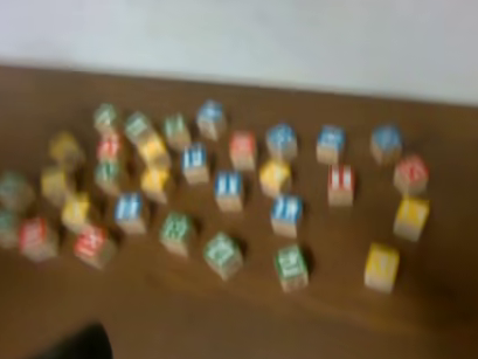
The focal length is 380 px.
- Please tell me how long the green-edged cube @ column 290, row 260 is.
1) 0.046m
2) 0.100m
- 1
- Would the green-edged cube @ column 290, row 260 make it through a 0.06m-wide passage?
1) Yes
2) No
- 1
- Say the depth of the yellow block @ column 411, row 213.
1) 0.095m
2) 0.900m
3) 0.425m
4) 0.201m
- 3
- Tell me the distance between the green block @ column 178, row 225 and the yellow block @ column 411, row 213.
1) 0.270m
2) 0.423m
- 1
